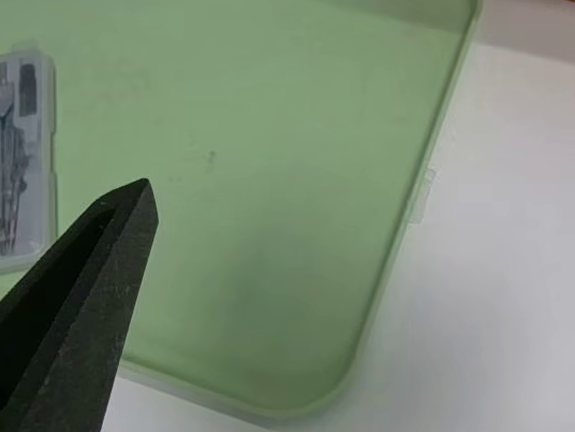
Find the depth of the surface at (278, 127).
~37.0 centimeters
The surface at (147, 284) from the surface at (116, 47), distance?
~15.1 centimeters
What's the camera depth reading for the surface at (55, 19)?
~42.8 centimeters
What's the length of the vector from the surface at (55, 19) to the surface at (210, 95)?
~11.5 centimeters
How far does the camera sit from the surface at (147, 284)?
~33.7 centimeters
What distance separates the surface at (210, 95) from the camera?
~38.6 centimeters
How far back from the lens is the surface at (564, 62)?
~37.0 centimeters
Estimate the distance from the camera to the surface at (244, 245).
~34.0 centimeters
